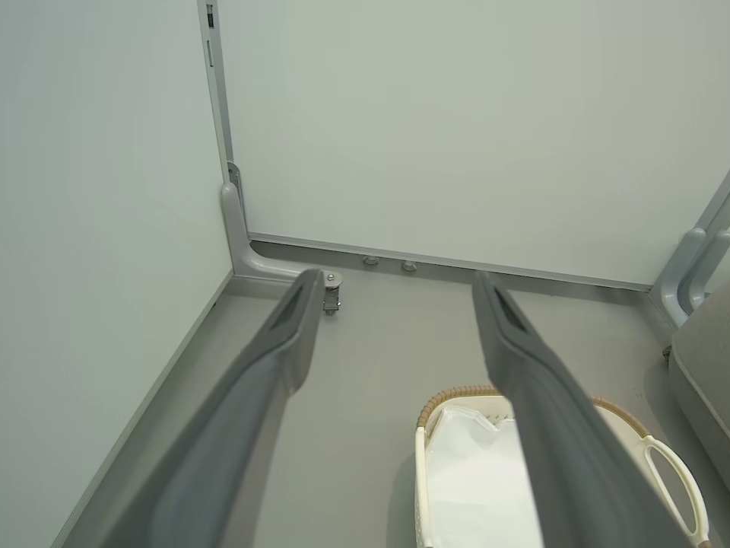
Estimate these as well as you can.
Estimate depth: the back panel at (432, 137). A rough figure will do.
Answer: 70 centimeters
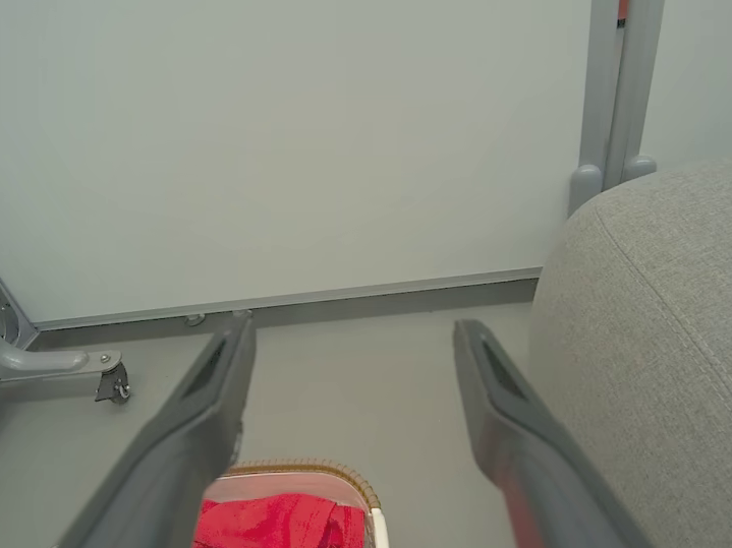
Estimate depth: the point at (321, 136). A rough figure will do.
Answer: 71 centimeters
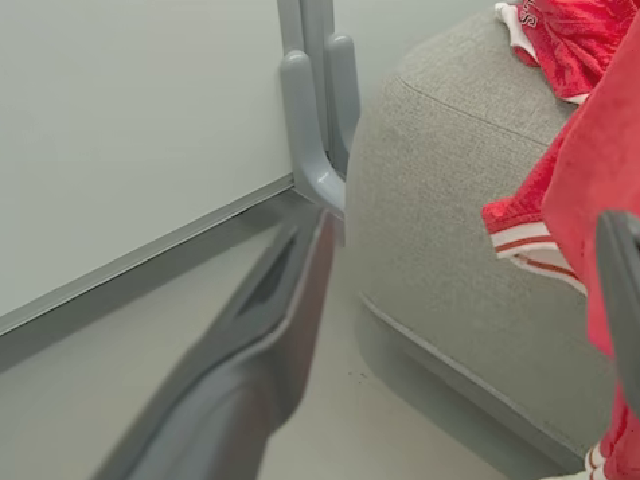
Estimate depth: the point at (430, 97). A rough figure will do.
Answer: 49 centimeters
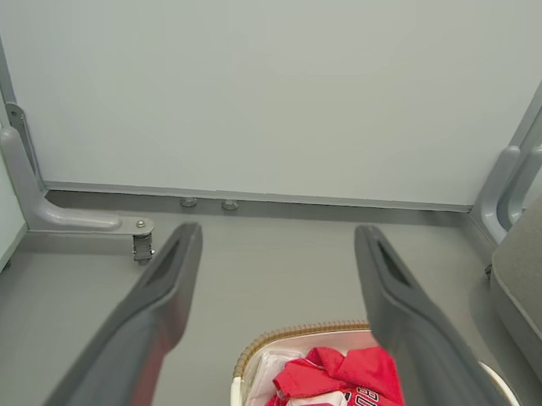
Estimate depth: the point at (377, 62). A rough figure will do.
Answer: 71 centimeters
